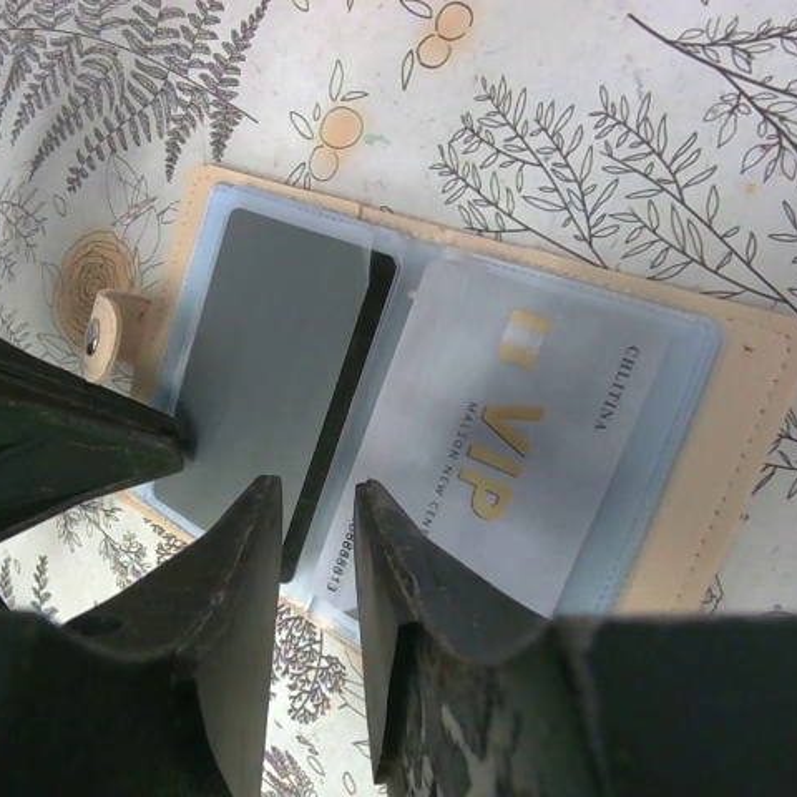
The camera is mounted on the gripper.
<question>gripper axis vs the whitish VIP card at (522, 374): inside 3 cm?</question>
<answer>No.</answer>
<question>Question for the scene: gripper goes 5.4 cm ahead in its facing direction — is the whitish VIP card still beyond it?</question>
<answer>No.</answer>
